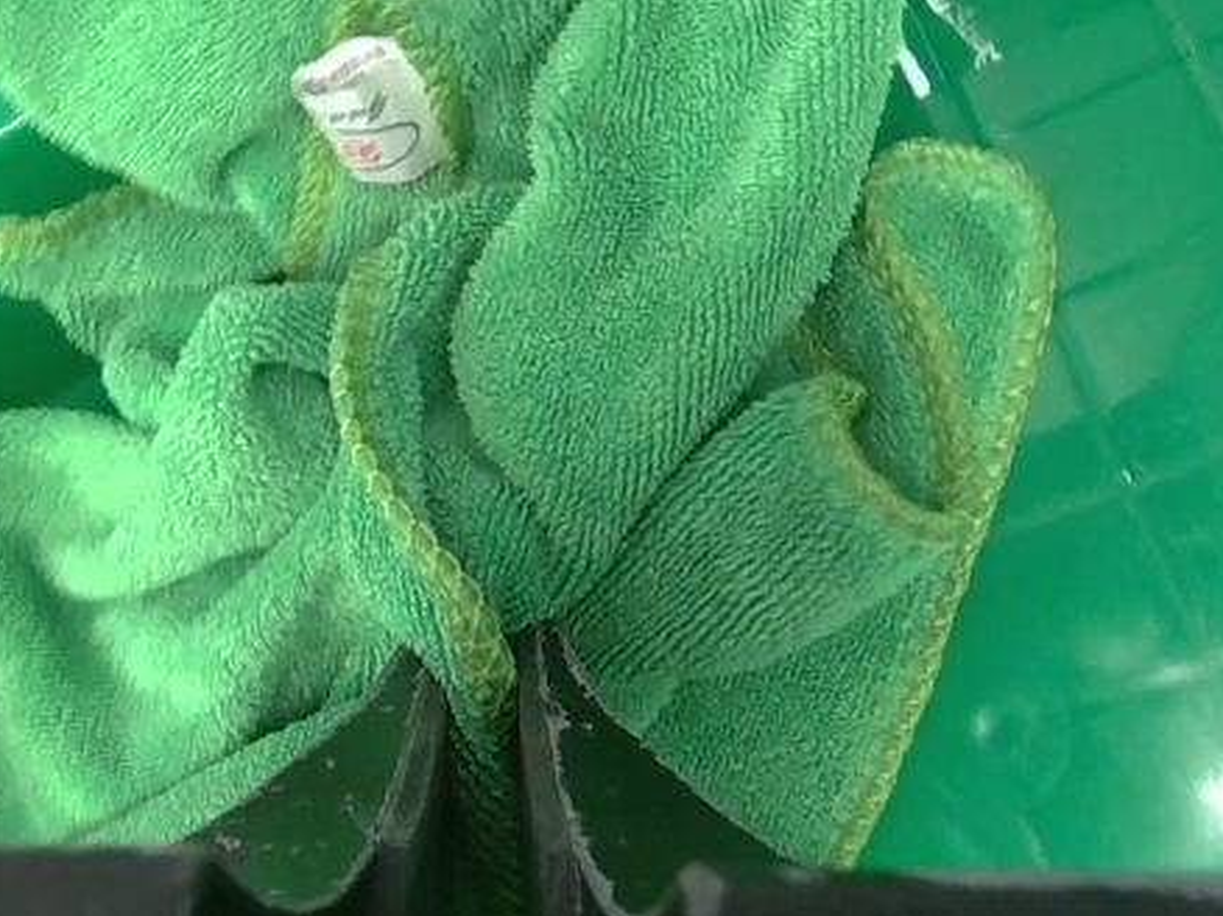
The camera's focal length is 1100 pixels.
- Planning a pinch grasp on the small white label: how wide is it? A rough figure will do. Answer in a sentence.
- Edge to edge, the small white label spans 12 millimetres.
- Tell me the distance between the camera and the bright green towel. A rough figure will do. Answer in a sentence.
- The camera's distance to the bright green towel comes out to 119 millimetres.
